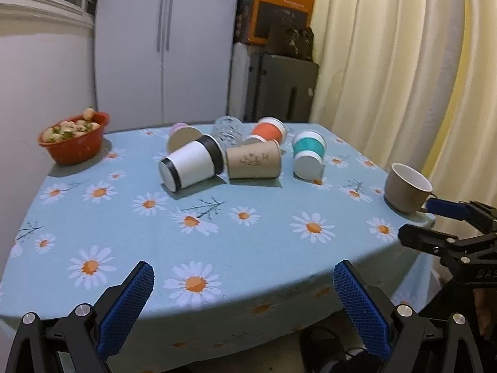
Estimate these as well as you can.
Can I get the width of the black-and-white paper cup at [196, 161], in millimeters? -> Around 62 mm across.
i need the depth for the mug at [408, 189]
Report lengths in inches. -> 13.0 in.
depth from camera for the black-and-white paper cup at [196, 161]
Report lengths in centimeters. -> It's 33.5 cm away.
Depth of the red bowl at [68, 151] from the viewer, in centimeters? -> The depth is 34.6 cm.
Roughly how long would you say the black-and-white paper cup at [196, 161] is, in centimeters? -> It's 10.5 cm long.
